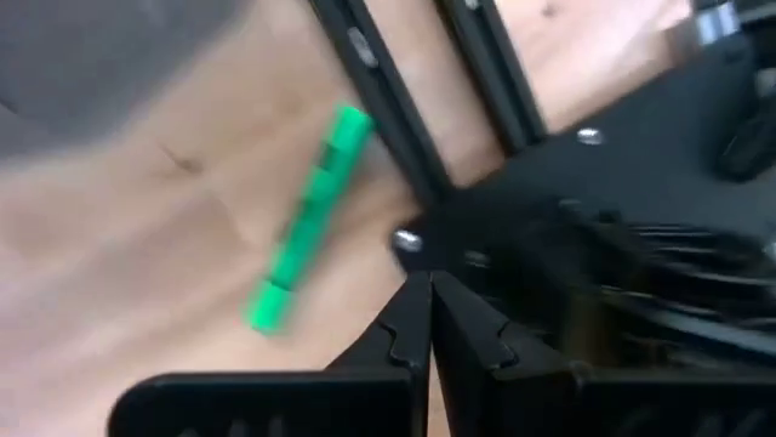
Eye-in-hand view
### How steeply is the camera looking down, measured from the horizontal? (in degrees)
About 76°.

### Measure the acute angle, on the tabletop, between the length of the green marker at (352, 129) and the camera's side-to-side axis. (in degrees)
About 63°.

